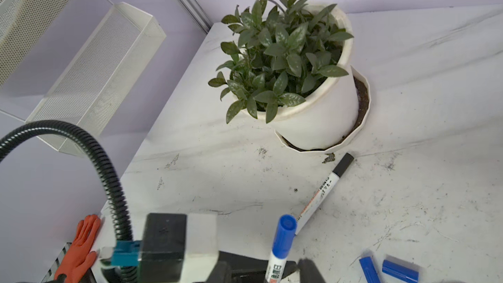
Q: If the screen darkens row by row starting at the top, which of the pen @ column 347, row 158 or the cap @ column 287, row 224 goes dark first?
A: The pen
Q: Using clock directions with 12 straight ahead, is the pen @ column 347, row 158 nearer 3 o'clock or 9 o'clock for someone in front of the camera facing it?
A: 9 o'clock
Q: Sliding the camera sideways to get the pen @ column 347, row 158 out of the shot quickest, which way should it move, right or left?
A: Left
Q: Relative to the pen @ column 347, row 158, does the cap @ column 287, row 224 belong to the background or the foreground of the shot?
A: The foreground
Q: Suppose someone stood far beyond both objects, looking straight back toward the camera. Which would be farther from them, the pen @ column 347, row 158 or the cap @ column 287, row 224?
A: The cap
